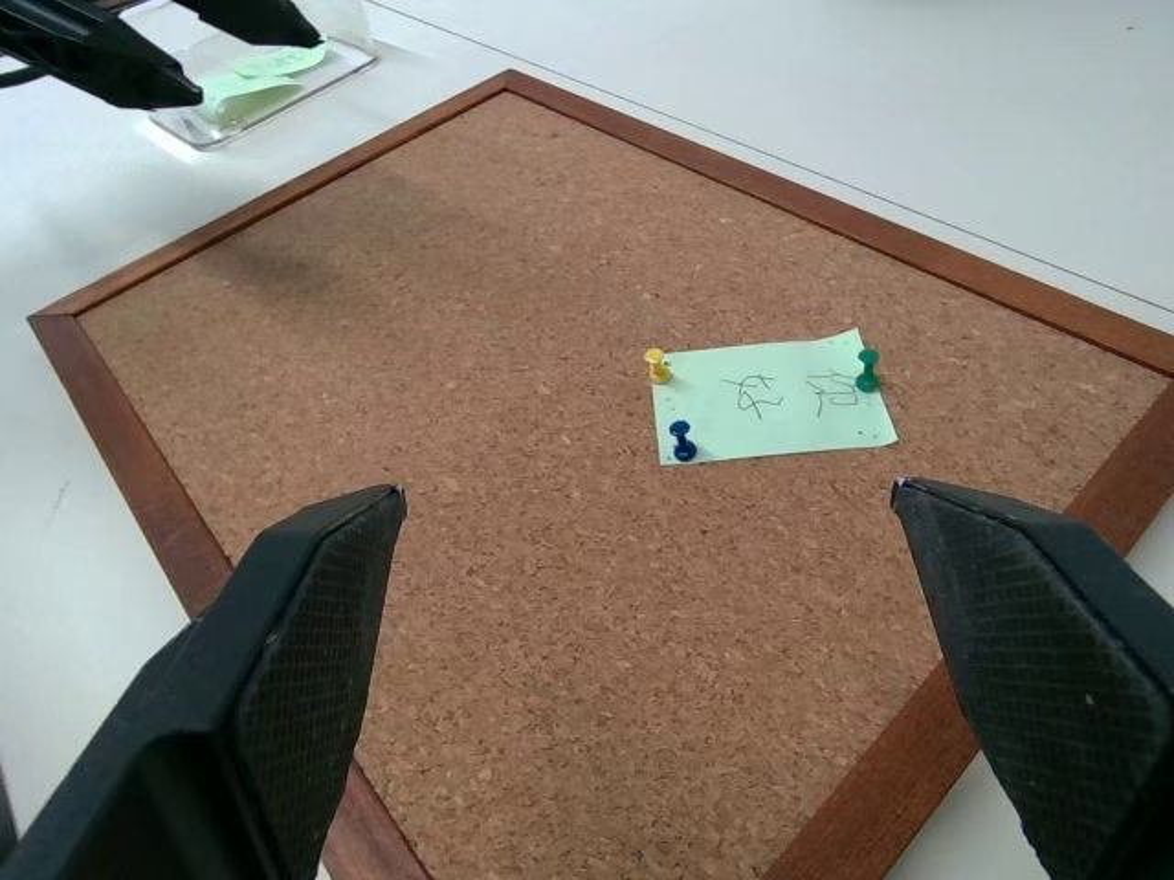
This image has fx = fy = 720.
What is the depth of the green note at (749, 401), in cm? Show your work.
Physical span ≈ 6.7 cm
Endpoints: (656, 413), (856, 389)
Apparent span = √((856 − 656)² + (413 − 389)²) = 201 px
Depth = focal length × physical span ÷ apparent span = 720 × 6.7 ÷ 201 = 24.0 cm
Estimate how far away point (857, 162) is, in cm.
33.7
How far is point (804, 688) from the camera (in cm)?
18.2
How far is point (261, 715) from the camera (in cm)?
6.1
